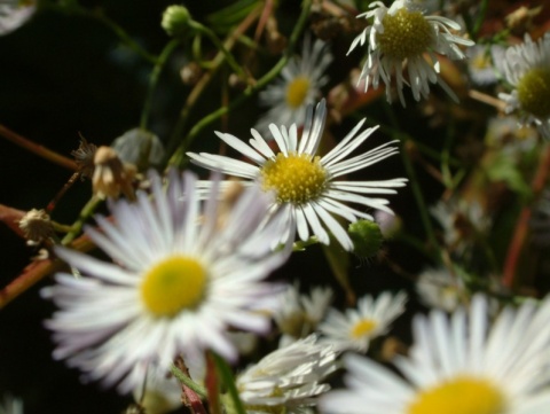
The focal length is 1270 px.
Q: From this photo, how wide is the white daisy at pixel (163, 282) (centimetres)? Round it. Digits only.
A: 2
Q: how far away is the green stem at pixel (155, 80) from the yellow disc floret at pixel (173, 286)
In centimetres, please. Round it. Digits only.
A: 6
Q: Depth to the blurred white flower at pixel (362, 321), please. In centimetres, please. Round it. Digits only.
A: 17
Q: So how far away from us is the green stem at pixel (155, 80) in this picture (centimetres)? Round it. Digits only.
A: 16
